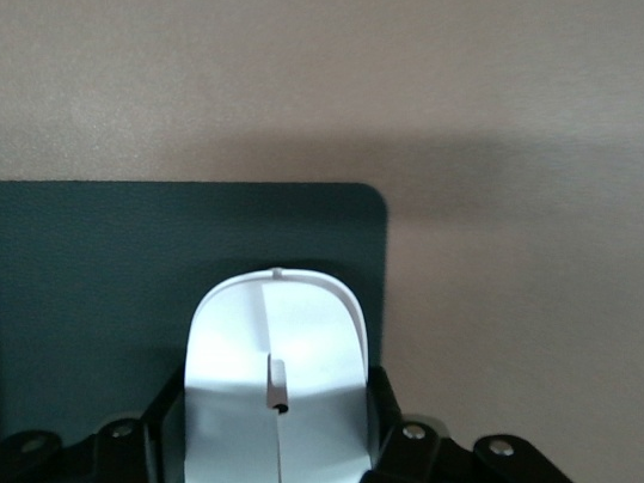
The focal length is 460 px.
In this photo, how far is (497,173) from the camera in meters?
0.17

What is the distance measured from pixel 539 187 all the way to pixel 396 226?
0.176ft

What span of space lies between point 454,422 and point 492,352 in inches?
1.24

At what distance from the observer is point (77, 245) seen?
6.18 inches

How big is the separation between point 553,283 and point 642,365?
0.169 ft

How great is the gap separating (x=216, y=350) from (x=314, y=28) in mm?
107

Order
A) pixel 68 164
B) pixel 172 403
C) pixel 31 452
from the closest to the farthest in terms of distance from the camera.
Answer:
pixel 31 452 < pixel 172 403 < pixel 68 164

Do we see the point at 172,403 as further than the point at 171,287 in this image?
No

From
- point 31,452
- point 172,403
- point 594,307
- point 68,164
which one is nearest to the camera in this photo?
point 31,452

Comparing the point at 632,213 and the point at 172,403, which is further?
the point at 632,213

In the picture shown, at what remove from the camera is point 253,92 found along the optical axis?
153mm

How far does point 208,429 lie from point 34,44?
13.2 centimetres

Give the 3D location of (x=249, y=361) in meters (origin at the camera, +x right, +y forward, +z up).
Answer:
(-0.021, 0.134, -0.035)

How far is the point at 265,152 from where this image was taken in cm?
15.7

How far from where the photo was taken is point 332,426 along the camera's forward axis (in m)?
0.14

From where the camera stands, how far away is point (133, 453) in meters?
0.10

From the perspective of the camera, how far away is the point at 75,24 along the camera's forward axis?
0.473ft

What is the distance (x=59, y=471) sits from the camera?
10.5 cm

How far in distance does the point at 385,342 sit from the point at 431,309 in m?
0.02

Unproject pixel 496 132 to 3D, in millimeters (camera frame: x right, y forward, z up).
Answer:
(61, 162, 38)

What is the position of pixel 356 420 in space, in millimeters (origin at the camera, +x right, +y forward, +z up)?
(10, 138, -53)

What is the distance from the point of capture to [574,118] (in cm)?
16.3
